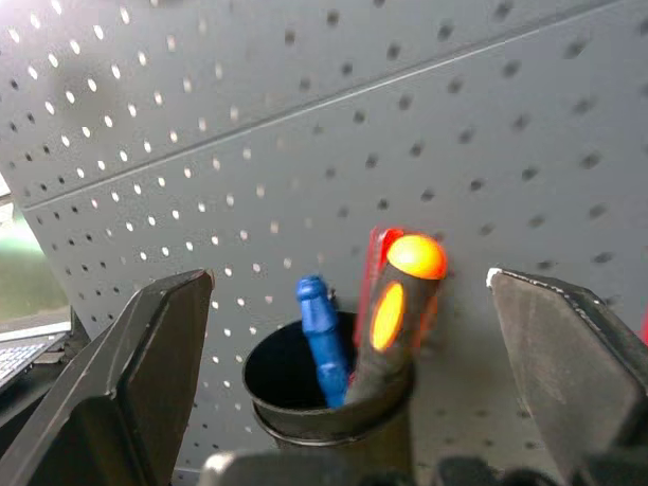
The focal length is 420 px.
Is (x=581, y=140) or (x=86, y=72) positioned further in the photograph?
(x=86, y=72)

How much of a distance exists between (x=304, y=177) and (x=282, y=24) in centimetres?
8.4

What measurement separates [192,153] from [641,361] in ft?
0.877

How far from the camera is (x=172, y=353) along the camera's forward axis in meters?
0.076

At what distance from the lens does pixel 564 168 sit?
0.204 metres

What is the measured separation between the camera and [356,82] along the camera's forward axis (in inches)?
8.81

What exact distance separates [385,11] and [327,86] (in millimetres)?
47

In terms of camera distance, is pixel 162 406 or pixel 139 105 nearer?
pixel 162 406

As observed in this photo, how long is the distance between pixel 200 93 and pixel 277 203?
0.085 m

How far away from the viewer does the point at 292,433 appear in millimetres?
194

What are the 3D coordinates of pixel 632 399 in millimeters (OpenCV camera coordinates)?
(46, 23, 62)

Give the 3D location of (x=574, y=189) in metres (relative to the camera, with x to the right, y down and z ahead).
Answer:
(0.124, -0.027, 0.206)

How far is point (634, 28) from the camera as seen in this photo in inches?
6.83

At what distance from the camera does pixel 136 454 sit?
0.214ft

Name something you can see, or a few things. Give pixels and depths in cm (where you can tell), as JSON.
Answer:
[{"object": "screwdriver", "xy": [395, 310], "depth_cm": 18.0}, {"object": "black cup", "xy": [287, 373]}]

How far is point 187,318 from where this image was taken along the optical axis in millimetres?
86

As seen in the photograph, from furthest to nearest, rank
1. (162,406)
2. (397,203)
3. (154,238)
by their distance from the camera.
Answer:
1. (154,238)
2. (397,203)
3. (162,406)

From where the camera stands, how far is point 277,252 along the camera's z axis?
0.284m
